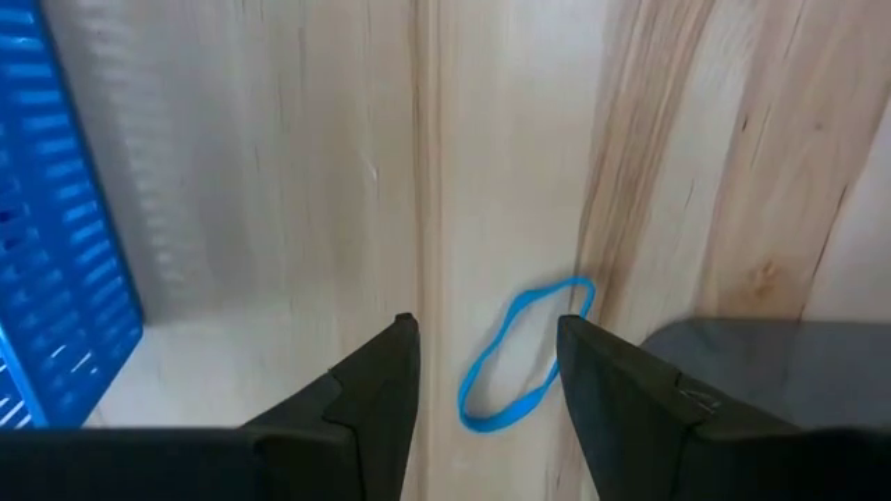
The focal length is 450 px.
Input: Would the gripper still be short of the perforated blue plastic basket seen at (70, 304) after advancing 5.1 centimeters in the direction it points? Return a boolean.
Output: false
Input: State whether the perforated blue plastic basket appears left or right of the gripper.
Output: left
